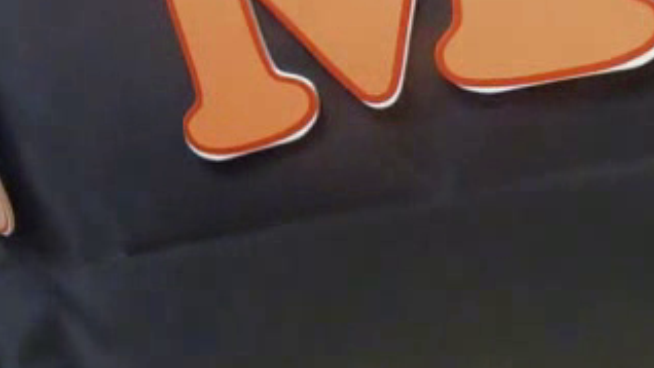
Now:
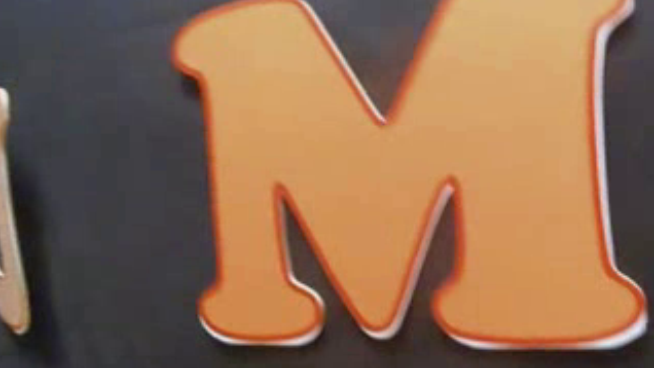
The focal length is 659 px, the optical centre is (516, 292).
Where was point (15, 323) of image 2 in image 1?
[0, 225]
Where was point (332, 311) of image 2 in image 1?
[327, 92]
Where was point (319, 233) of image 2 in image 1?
[296, 15]
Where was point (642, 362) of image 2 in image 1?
out of view
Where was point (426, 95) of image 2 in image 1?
out of view
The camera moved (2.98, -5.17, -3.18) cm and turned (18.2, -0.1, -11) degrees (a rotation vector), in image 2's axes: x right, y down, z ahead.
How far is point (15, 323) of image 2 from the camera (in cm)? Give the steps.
Match in image 1: (0, 225)
Lens distortion: too large to triangulate
Depth by eye ≈ 58.1 cm
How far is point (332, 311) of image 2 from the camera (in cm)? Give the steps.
Match in image 1: (327, 92)
Lens distortion: too large to triangulate
Depth by eye ≈ 49.6 cm
